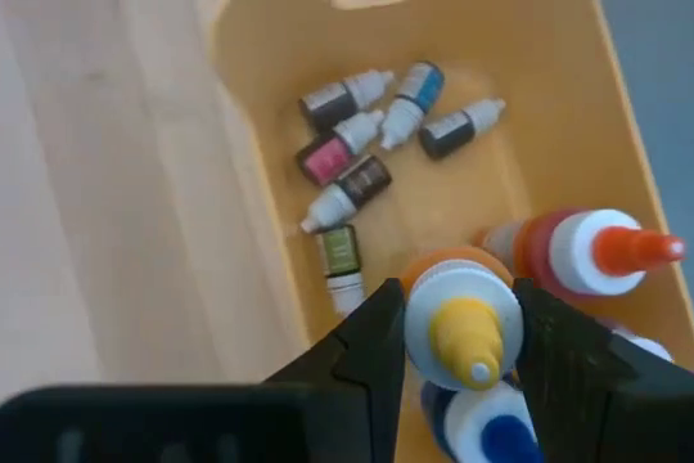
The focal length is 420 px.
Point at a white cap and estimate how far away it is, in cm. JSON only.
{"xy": [346, 287], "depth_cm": 19.4}
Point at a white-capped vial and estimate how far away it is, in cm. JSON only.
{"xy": [451, 133], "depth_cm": 20.8}
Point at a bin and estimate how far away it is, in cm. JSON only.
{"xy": [519, 50], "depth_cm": 20.0}
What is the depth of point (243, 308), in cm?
20.3
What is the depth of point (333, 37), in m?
0.181
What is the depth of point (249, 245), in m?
0.206
